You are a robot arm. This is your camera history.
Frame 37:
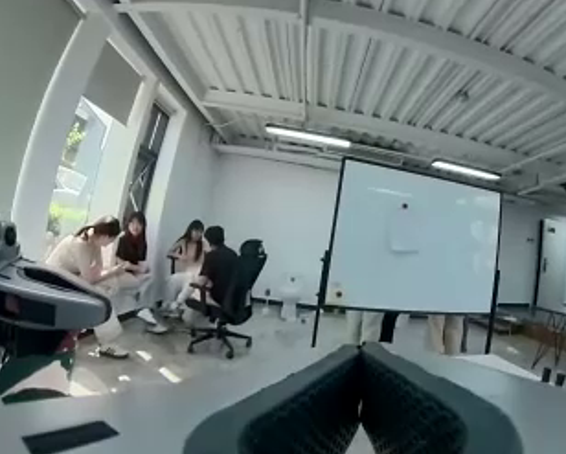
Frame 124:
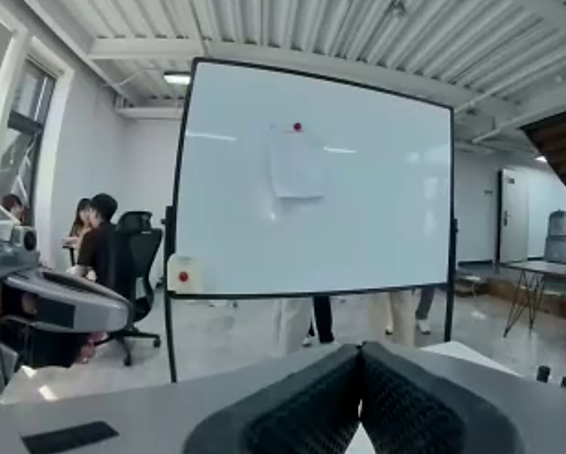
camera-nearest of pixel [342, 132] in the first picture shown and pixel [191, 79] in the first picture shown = Pixel [191, 79] in the first picture shown
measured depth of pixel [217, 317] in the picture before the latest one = 8.8 ft
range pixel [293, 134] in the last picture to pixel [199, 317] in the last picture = 9.1 ft
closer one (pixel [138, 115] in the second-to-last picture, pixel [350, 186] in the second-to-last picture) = Pixel [350, 186] in the second-to-last picture
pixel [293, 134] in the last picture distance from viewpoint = 3.5 ft
